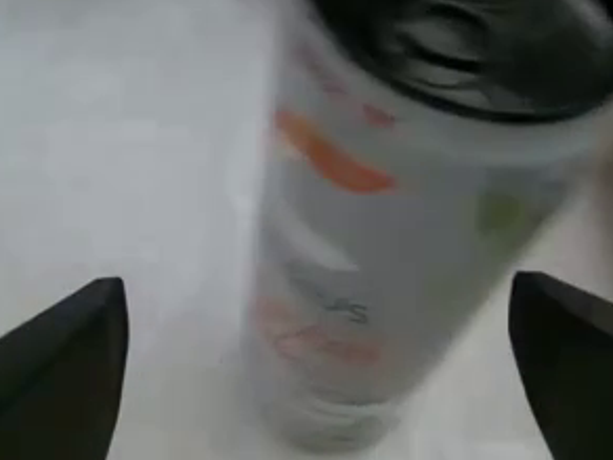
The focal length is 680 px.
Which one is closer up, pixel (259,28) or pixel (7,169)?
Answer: pixel (7,169)
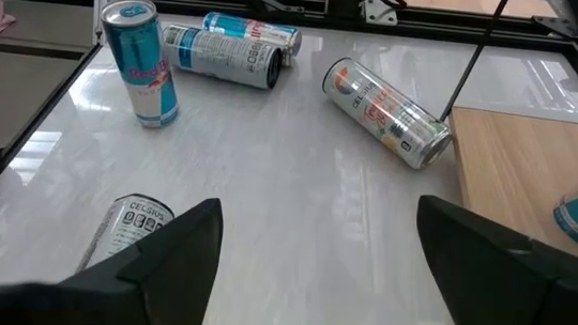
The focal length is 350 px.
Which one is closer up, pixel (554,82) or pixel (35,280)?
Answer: pixel (35,280)
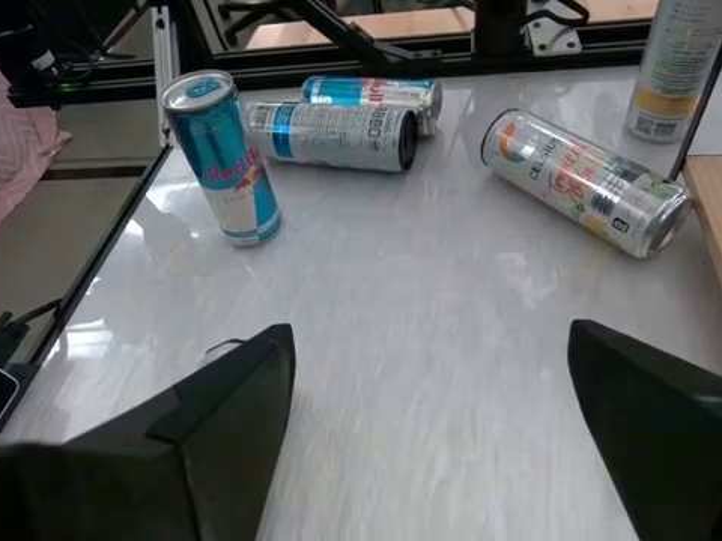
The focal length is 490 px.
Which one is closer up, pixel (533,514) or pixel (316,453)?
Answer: pixel (533,514)
